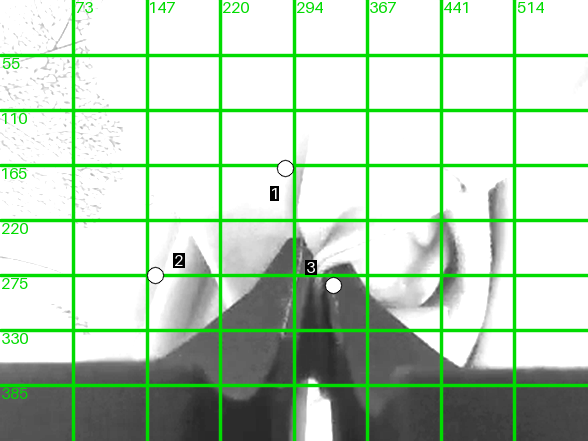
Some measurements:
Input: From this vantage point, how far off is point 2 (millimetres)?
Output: 179 mm
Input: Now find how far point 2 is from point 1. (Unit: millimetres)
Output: 53 mm
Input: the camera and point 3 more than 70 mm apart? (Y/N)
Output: Y
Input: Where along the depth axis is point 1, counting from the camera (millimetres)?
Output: 153 mm
